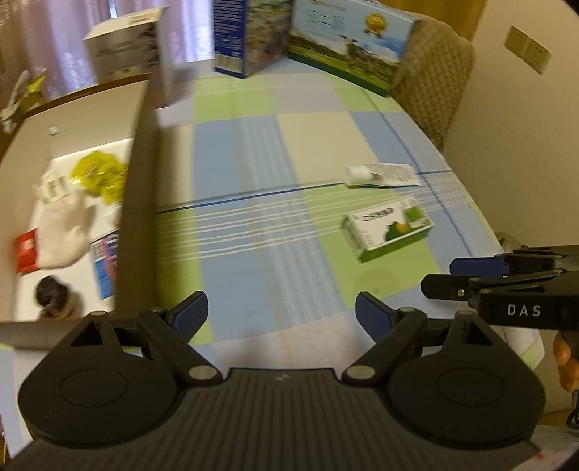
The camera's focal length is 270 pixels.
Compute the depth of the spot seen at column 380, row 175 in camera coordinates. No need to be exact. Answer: 37 centimeters.
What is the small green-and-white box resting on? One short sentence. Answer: The small green-and-white box is on a patterned blue-grey surface.
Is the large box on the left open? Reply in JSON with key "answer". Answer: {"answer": "yes"}
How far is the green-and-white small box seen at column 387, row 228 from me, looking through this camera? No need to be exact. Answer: 30 centimeters.
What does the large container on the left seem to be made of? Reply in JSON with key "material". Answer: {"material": "cardboard"}
